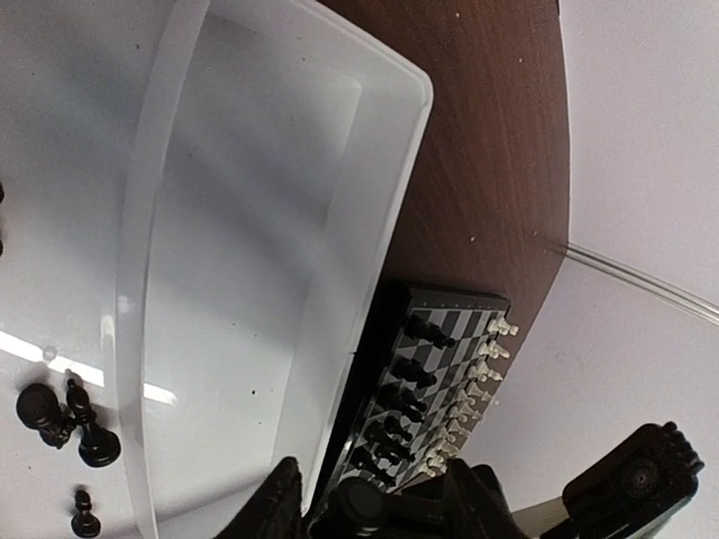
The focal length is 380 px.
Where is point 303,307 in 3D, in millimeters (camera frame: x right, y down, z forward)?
(-36, 14, 201)

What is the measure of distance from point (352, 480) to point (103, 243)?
0.110 meters

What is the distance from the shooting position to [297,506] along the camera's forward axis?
87mm

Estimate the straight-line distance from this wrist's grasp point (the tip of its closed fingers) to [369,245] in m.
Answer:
0.104

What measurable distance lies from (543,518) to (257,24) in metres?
0.234

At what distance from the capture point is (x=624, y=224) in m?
0.626

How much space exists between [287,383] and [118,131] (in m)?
0.164

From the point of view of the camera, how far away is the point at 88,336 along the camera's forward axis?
114mm

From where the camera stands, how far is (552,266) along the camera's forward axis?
0.717 meters

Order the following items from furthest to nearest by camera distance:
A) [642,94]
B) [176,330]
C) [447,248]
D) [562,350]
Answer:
[562,350] → [642,94] → [447,248] → [176,330]

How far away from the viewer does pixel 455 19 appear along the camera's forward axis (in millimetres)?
204

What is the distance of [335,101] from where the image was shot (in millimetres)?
162

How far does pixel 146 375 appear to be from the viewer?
140 millimetres

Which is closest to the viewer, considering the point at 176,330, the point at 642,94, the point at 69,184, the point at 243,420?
the point at 69,184

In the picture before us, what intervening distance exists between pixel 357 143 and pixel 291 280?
75mm

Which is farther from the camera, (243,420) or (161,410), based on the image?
(243,420)

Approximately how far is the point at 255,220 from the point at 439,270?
194 millimetres

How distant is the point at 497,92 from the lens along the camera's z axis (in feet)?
0.917

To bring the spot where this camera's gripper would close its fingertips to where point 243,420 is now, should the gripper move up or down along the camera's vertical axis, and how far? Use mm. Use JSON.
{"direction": "down", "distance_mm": 27}

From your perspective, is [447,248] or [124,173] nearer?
[124,173]

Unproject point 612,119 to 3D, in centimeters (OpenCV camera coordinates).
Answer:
(35.4, -23.5, 43.9)

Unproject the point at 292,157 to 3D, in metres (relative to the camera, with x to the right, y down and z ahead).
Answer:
(-0.034, -0.054, 0.158)

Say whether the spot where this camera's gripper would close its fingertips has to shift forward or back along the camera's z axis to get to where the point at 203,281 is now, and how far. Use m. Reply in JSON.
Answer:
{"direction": "forward", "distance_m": 0.054}

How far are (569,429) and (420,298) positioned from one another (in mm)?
665

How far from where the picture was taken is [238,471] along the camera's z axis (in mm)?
210

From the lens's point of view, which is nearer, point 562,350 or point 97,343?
point 97,343

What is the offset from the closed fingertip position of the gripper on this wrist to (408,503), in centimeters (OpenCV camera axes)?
(1.0, 1.1, 0.2)
